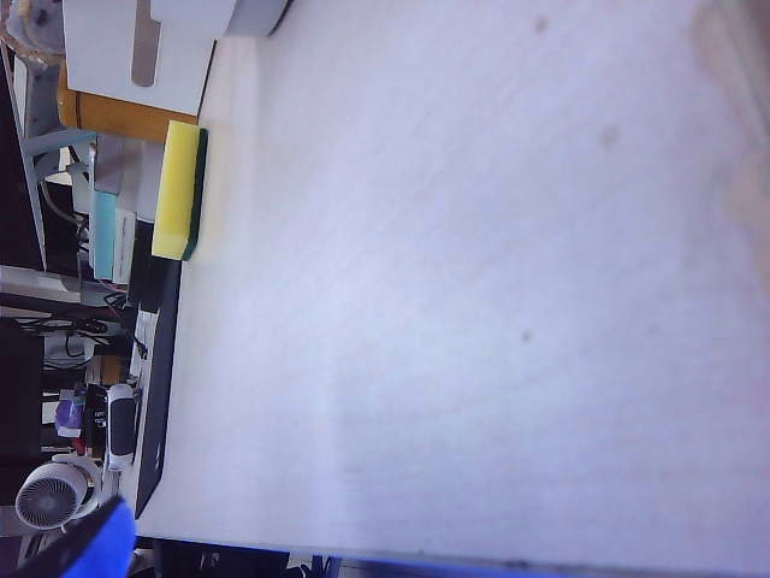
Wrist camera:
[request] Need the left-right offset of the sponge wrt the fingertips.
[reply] 6.8 inches left
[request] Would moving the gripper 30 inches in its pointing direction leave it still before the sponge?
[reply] No
